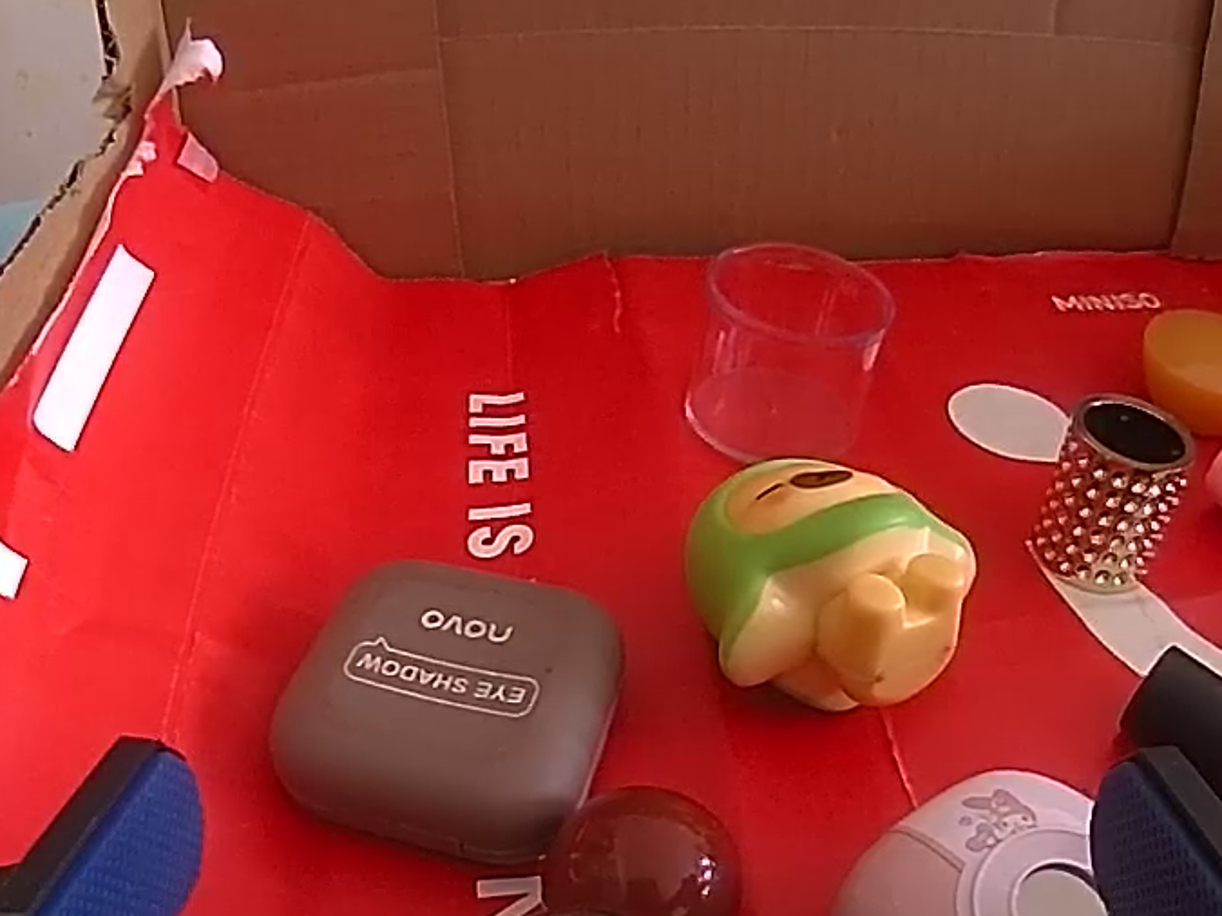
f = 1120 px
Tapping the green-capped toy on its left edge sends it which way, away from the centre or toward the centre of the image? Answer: away from the centre
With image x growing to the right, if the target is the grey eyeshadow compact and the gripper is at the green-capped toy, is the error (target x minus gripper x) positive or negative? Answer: negative
